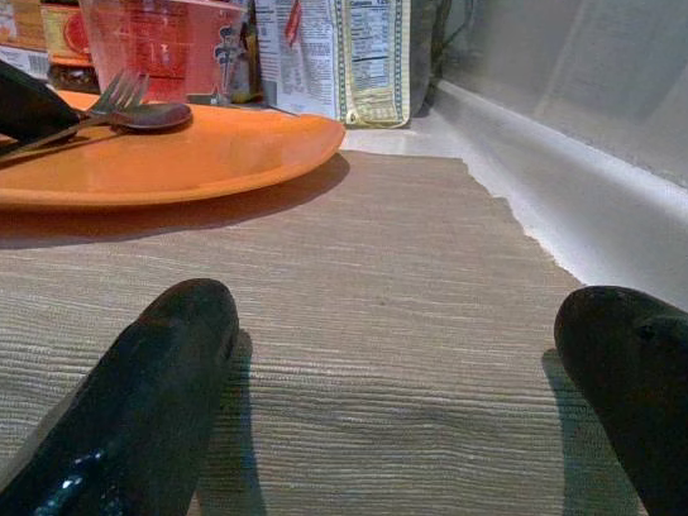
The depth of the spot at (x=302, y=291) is 0.135 meters.
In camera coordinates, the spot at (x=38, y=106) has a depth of 0.229 meters.
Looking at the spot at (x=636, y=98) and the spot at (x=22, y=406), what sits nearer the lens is the spot at (x=22, y=406).
